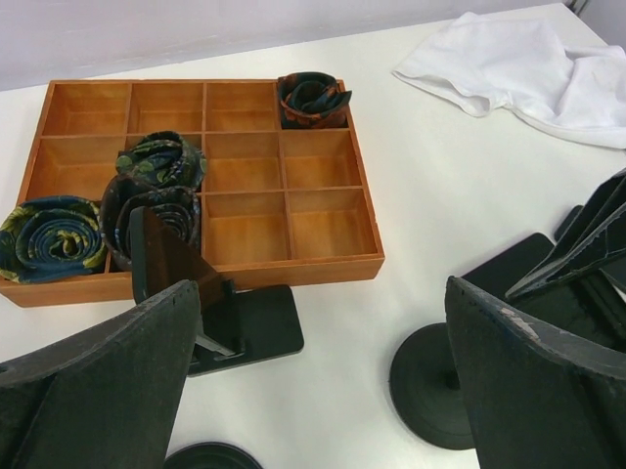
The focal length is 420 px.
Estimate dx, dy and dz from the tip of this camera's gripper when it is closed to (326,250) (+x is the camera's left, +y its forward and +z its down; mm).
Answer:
(-12, 312, -2)

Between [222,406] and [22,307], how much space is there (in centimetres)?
21.1

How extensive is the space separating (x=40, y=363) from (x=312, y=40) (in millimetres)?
665

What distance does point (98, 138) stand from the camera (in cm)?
45.9

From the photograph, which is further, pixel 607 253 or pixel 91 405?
pixel 607 253

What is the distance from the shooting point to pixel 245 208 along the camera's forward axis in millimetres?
462

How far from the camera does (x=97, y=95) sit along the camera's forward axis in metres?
0.510

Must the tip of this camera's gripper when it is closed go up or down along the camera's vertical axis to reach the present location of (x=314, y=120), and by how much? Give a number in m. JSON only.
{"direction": "up", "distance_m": 0.145}

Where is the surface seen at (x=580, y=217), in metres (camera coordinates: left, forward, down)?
(-0.134, 0.206, -0.009)

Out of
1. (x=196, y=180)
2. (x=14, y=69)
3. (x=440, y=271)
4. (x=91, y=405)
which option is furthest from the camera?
(x=14, y=69)

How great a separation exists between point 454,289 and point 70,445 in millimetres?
109

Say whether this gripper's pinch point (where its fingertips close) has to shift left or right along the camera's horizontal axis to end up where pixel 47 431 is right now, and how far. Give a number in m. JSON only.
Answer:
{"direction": "left", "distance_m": 0.046}

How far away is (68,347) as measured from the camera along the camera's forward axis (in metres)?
0.089

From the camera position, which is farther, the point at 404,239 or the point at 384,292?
the point at 404,239

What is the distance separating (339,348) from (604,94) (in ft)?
1.753

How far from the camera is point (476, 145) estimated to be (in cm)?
57.1

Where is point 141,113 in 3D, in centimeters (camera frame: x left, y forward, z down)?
(21.4, 53.4, -15.1)

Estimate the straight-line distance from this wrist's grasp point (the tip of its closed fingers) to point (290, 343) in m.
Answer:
0.268

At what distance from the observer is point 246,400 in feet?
1.246

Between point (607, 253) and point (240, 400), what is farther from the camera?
point (240, 400)

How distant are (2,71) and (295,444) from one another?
558 millimetres

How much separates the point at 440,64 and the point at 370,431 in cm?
53.2

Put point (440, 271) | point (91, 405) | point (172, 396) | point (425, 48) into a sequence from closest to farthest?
point (91, 405) → point (172, 396) → point (440, 271) → point (425, 48)

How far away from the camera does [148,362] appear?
4.17 inches

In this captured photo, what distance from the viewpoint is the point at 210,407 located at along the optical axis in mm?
373

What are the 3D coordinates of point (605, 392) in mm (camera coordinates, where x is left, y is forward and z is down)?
(-44, 62, 24)

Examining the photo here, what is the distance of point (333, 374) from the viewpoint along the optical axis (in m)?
0.398
